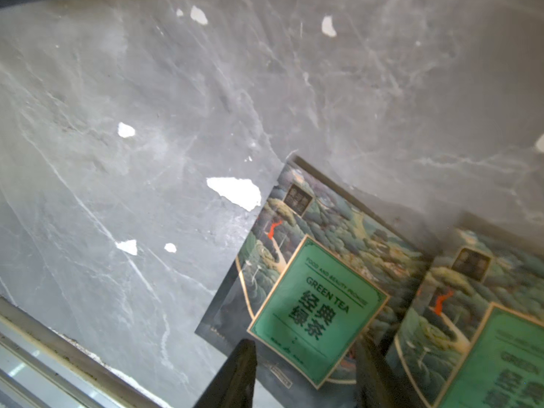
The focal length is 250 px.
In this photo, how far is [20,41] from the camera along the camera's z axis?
0.15 metres

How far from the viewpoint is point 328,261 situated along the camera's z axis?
0.308 feet

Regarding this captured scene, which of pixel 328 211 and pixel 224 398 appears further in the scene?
pixel 328 211

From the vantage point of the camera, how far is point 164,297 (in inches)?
5.34

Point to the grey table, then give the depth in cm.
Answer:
[93, 181], 14.4 cm

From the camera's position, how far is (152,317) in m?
0.14

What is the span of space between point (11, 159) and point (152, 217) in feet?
0.34

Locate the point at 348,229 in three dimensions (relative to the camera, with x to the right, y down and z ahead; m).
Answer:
(0.029, 0.009, 0.091)

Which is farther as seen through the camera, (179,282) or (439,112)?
(179,282)

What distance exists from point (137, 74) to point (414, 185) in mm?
128

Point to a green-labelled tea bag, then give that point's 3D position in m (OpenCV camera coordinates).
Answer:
(317, 295), at (0.019, 0.034, 0.096)

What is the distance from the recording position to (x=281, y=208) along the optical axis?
10.1 cm

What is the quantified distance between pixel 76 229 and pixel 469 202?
193 millimetres

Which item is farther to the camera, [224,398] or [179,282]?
[179,282]

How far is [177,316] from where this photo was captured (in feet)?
0.44

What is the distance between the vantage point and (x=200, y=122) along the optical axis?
11.4 centimetres

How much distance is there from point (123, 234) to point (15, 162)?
0.276 feet

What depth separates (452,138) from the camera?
7.7cm

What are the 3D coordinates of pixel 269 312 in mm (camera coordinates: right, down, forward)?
(0, 43, 105)
